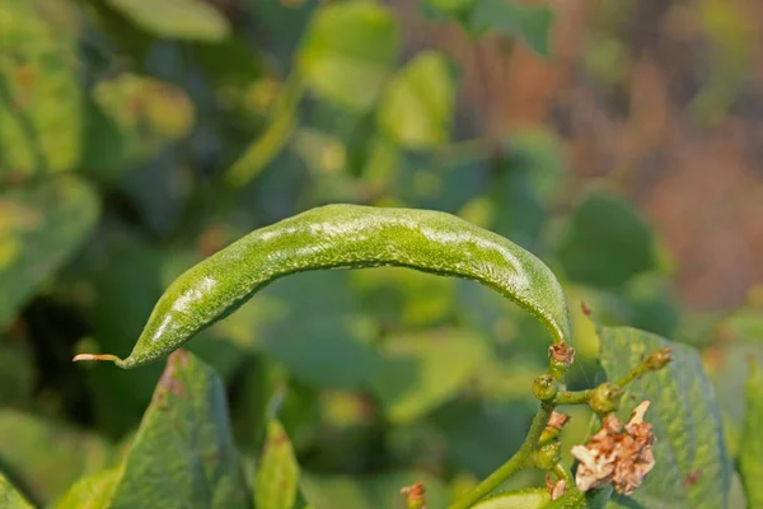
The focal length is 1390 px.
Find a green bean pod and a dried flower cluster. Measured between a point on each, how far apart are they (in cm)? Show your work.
Green bean pod: pixel (345, 251), depth ~ 20.0 cm
Dried flower cluster: pixel (617, 454), depth ~ 19.4 cm
Difference in the image plane ~ 4.8 cm
Depth difference = 20.0 - 19.4 = 0.6 cm
Distance = sqrt(difference in the image plane**2 + depth difference**2) = sqrt(4.8**2 + 0.6**2) = 4.8 cm
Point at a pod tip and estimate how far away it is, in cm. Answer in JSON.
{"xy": [96, 358], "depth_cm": 19.4}
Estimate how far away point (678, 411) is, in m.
0.231
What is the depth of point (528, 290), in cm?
19.6
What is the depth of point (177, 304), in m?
0.196
